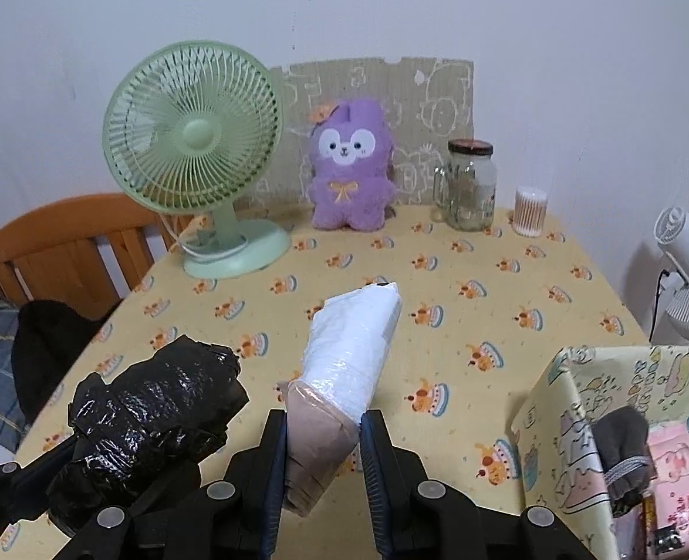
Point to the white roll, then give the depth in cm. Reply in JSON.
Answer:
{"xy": [350, 354], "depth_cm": 12.6}

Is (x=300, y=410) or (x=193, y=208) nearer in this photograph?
(x=300, y=410)

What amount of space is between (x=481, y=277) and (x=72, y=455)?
45.0cm

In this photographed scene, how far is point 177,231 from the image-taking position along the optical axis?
68.9 cm

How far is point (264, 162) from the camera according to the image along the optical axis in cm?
43.7

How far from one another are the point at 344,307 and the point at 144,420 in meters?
0.087

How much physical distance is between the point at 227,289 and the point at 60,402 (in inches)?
10.39

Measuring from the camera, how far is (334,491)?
0.223 metres

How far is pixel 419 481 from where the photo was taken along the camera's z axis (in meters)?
0.079

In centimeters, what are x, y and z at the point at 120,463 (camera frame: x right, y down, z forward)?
(-7.2, 5.7, 8.8)

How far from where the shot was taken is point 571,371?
0.186 metres

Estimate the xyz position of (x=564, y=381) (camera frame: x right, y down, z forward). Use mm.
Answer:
(125, 52, 171)

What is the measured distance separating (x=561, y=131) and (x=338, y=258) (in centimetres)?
49.6

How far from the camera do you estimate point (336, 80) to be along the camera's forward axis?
1.835ft

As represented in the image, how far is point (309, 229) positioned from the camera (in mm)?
605

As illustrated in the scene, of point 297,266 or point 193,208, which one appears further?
point 297,266

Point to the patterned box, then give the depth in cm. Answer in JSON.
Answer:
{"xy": [561, 396], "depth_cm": 16.9}

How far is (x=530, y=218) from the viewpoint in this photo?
0.531m

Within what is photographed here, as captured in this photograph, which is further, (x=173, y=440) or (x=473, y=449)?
(x=473, y=449)
